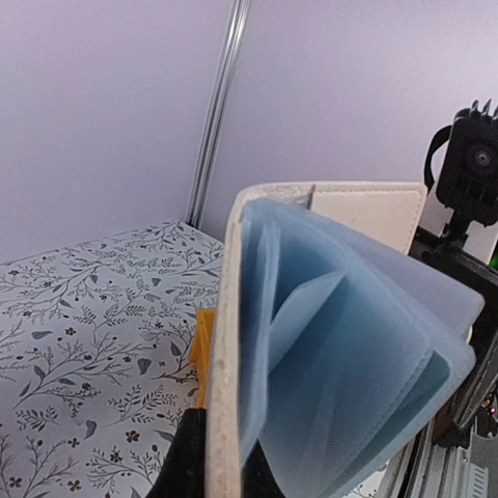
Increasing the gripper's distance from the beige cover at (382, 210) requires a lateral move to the left.
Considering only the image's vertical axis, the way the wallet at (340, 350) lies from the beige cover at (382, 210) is down.
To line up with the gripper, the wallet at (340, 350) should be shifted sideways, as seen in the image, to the left.
